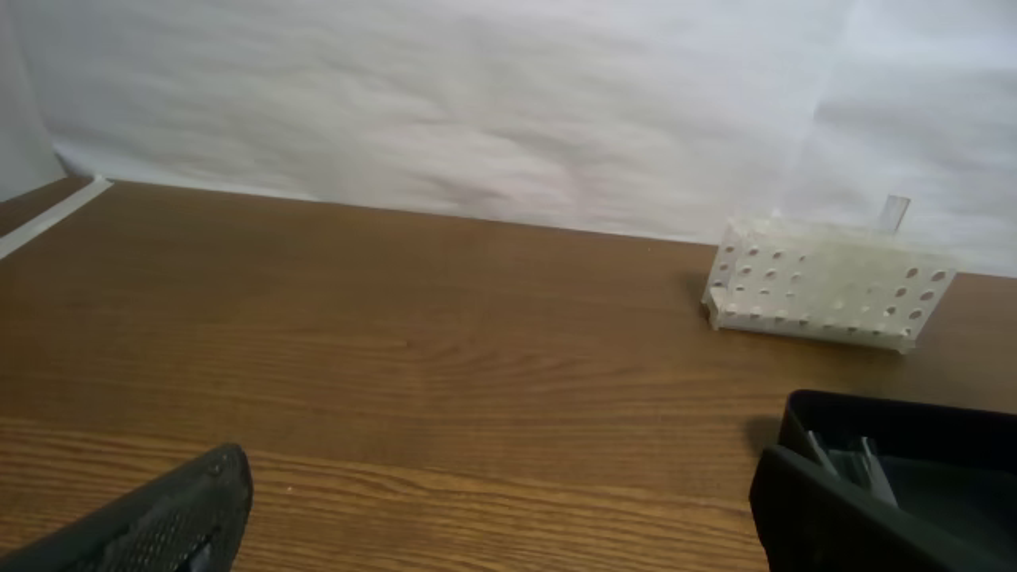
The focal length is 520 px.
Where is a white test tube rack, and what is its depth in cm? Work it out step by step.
Location: (827, 285)
Endpoints: (717, 252), (950, 282)
Apparent size = sqrt((950 - 717)^2 + (282 - 252)^2) = 235 px
Actual size ≈ 19.1 cm
Depth = focal length * actual size / apparent size = 520 * 19.1 / 235 = 42.3 cm
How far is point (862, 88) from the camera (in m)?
0.539
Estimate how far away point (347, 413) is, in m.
0.345
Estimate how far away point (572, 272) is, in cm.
54.2
